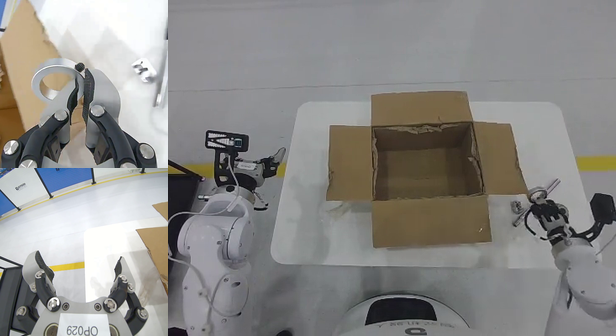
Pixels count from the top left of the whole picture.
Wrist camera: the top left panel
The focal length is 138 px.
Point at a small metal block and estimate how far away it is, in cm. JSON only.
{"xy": [143, 70], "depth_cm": 22.8}
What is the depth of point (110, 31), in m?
0.280
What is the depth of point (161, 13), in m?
0.205
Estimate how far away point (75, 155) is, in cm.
37.2
